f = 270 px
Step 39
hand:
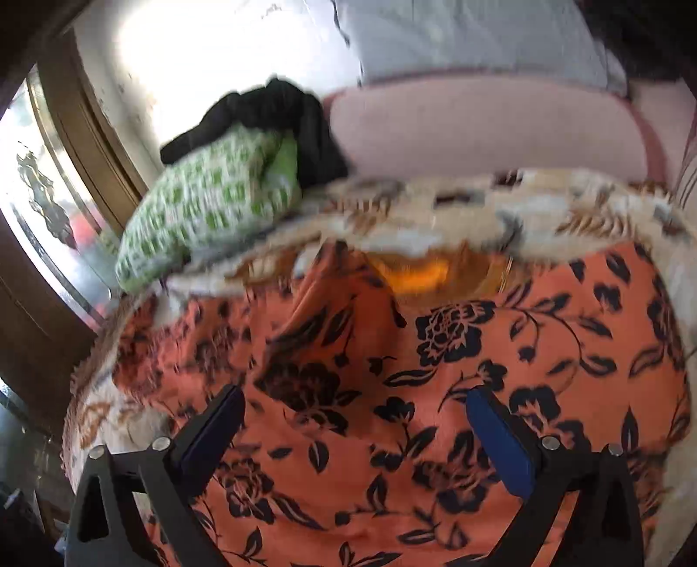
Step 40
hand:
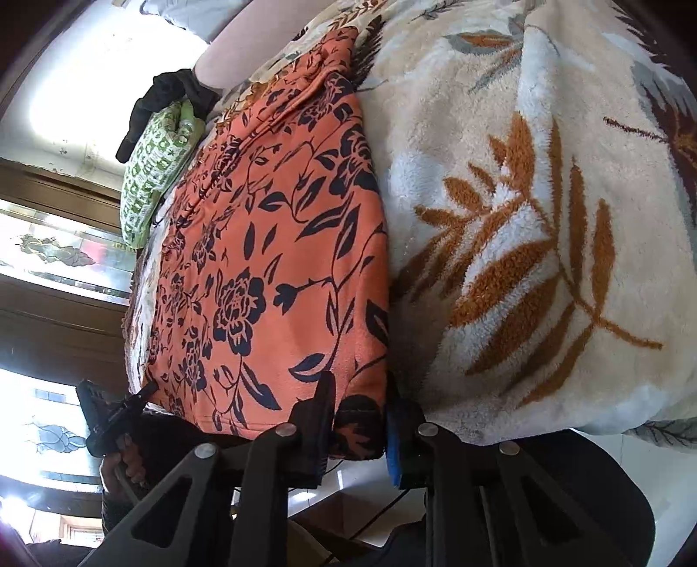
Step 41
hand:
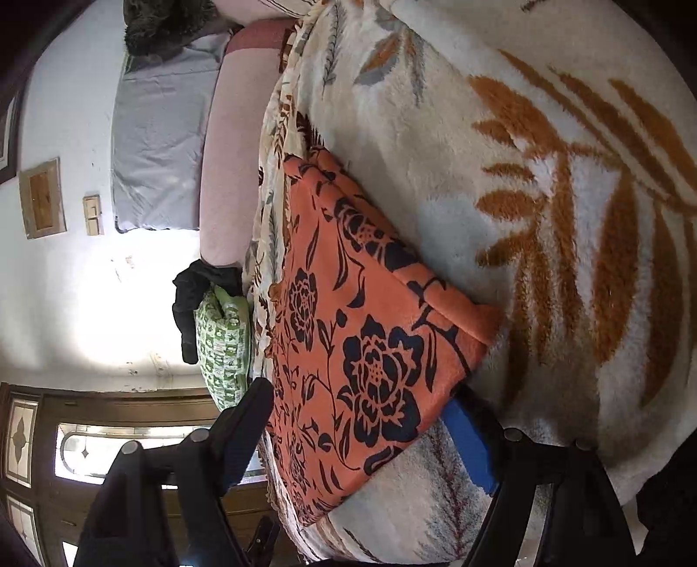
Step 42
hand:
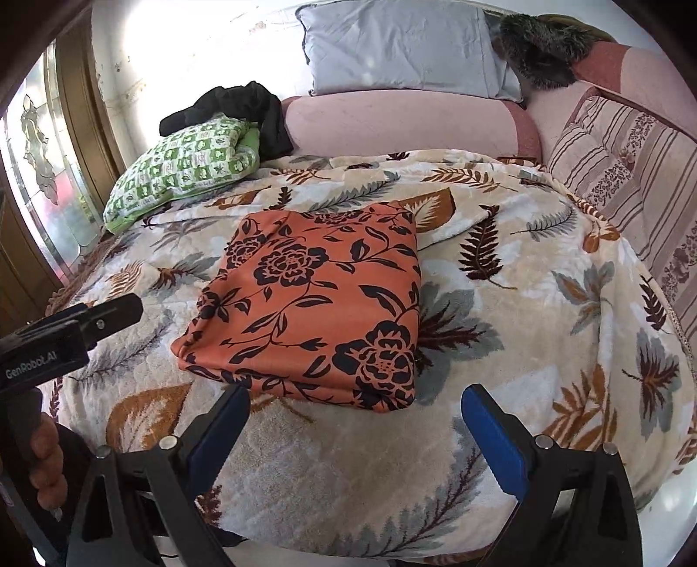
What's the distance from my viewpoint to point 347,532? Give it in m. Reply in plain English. The distance between the lens and point 347,532 is 0.15 m.
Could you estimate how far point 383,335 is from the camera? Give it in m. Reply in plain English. In camera coordinates, point 383,335 has a depth of 0.21 m.
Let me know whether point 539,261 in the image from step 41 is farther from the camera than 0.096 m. No
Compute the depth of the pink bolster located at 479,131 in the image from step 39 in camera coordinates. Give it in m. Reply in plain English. From where the picture was taken, the pink bolster located at 479,131 in the image from step 39 is about 0.32 m away.
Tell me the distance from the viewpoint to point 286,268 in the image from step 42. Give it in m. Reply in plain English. Measured from the camera, point 286,268 in the image from step 42 is 0.28 m away.
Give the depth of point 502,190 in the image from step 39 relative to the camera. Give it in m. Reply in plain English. As far as I can tell, point 502,190 in the image from step 39 is 0.33 m from the camera.
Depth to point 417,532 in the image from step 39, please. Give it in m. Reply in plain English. The depth at point 417,532 in the image from step 39 is 0.12 m.
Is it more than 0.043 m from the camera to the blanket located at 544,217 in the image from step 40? Yes
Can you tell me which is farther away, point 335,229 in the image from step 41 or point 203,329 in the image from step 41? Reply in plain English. In terms of distance to the camera, between point 335,229 in the image from step 41 and point 203,329 in the image from step 41 the larger belongs to point 203,329 in the image from step 41.
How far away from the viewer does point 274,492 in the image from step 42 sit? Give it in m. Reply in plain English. Looking through the camera, point 274,492 in the image from step 42 is about 0.17 m away.
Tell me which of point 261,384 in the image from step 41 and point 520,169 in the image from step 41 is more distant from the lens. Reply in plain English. Depth comparison of point 261,384 in the image from step 41 and point 520,169 in the image from step 41: the farther is point 261,384 in the image from step 41.
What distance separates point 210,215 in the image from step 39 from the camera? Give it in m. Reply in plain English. Seen from the camera, point 210,215 in the image from step 39 lies at a depth of 0.39 m.
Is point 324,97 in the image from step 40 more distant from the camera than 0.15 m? Yes
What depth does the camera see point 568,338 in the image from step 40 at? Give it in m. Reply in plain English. The z-distance from the camera to point 568,338 in the image from step 40 is 0.08 m.
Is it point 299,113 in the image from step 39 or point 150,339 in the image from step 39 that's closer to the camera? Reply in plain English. Between point 299,113 in the image from step 39 and point 150,339 in the image from step 39, the lens is nearest to point 150,339 in the image from step 39.
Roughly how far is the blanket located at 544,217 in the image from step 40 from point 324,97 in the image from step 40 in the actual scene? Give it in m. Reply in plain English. The segment joining the blanket located at 544,217 in the image from step 40 and point 324,97 in the image from step 40 has a length of 0.24 m.
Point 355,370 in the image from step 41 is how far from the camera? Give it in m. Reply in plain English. Point 355,370 in the image from step 41 lies at roughly 0.15 m from the camera.
